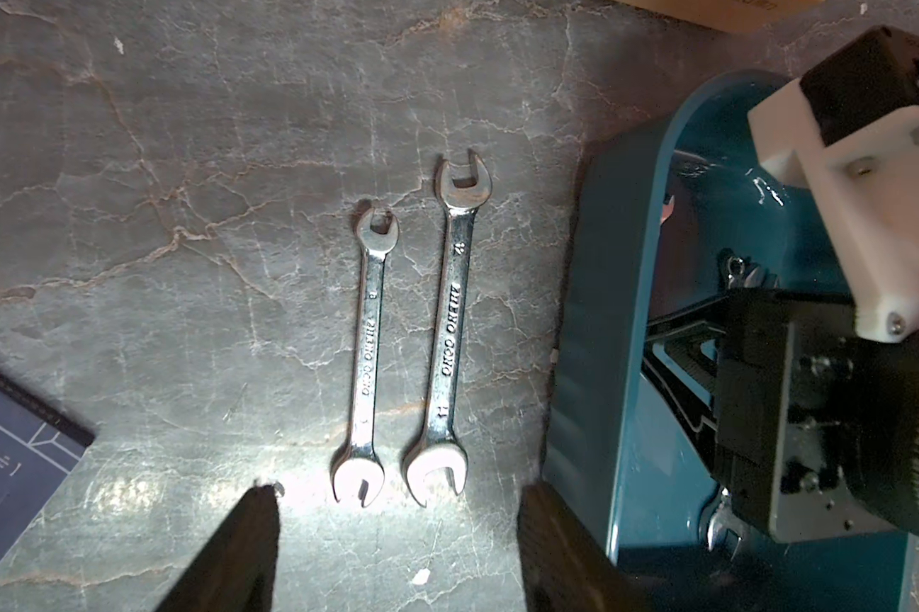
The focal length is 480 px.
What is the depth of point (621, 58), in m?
0.248
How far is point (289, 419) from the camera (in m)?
0.206
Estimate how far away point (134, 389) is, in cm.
19.0
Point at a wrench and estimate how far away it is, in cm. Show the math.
Pixel: (358, 474)
Endpoints: (356, 498), (372, 208)
Apparent size = √((372 − 356)² + (498 − 208)²) = 290 px
Physical size ≈ 12.1 cm
Depth = focal length × physical size ÷ apparent size = 480 × 12.1 ÷ 290 = 20.0 cm
